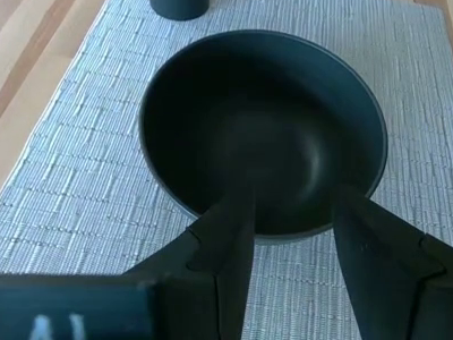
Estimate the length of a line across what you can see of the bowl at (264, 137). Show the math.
Actual size ≈ 15.3 cm
Opposite edges: (145, 92), (382, 170)
Apparent size = sqrt((382 - 145)^2 + (170 - 92)^2) = 250 px
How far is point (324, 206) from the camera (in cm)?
25.1
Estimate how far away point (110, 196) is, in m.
0.27
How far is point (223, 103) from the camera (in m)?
0.29
